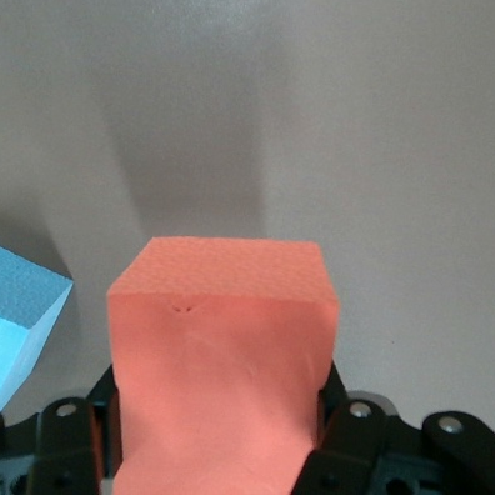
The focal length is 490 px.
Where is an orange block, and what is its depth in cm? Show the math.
Position in the image: (223, 323)
Endpoints: (114, 366), (330, 366)
Apparent size = 330 - 114 = 216 px
True size ~ 5.6 cm
Distance = focal length * true size / apparent size = 490 * 5.6 / 216 = 12.7 cm
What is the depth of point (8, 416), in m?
0.276
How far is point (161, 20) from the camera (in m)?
0.240
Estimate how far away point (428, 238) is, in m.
0.267
